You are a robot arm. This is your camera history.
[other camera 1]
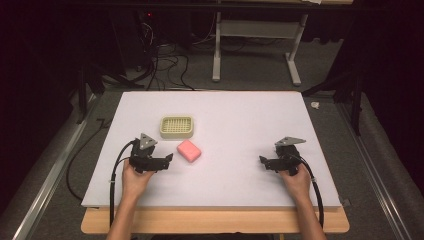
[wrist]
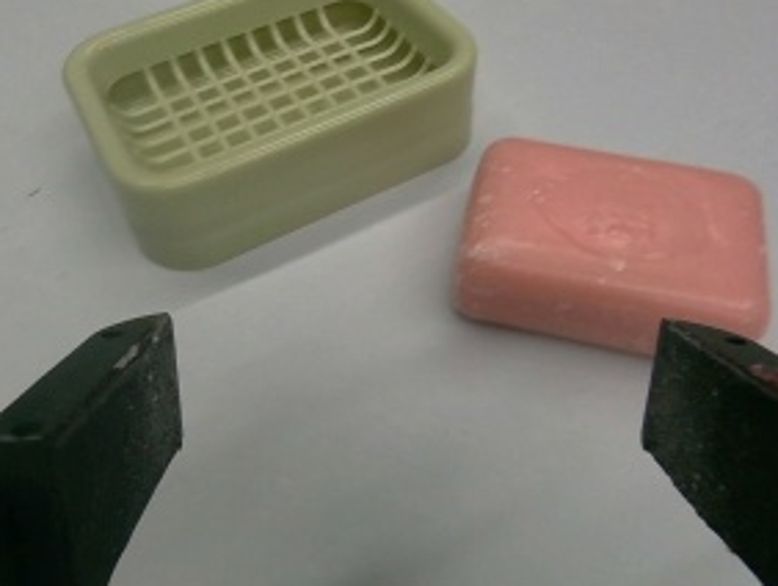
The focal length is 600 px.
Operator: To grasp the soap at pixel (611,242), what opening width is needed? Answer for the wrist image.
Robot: 2.1 inches.
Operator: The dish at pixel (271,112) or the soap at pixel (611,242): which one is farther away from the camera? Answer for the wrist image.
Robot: The dish.
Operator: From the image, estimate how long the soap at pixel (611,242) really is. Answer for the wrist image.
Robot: 3.0 inches.
